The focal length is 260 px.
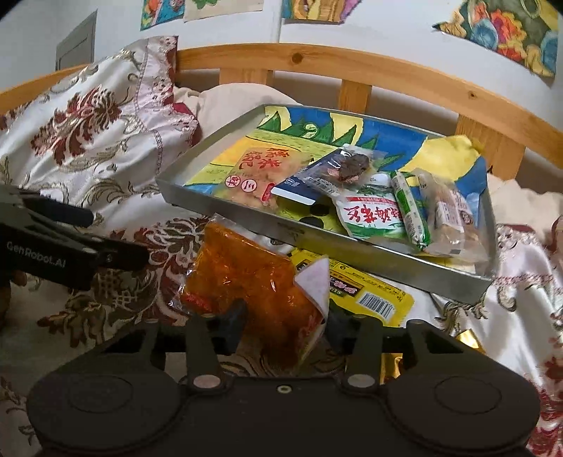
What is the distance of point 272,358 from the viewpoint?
14.3 cm

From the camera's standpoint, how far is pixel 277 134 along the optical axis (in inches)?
15.55

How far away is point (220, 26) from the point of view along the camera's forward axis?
45.0cm

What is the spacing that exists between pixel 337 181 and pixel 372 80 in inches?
8.75

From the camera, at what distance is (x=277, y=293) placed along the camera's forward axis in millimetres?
145

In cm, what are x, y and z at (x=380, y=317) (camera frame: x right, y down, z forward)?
(6.5, 5.1, 16.5)

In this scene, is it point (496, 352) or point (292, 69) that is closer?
point (496, 352)

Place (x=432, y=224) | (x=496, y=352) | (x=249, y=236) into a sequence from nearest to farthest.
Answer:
(x=496, y=352) → (x=432, y=224) → (x=249, y=236)

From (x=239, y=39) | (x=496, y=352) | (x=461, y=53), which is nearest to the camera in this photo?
(x=496, y=352)

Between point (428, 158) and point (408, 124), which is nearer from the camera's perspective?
point (428, 158)

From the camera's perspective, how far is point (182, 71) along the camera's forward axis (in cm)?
49.8

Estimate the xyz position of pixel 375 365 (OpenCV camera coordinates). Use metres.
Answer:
(0.024, 0.033, 0.062)

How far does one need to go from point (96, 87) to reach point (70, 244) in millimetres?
434

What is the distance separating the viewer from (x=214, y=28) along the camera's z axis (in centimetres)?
45.9

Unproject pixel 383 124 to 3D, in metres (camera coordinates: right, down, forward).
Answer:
(0.148, -0.177, 0.347)

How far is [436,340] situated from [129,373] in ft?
0.307

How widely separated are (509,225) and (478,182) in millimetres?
64

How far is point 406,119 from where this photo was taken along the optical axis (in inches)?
13.39

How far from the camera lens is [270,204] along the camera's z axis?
0.823ft

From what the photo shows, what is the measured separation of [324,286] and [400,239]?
0.104 m

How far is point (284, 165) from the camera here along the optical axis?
0.900ft

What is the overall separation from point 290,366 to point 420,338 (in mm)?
84

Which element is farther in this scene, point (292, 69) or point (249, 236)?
point (292, 69)
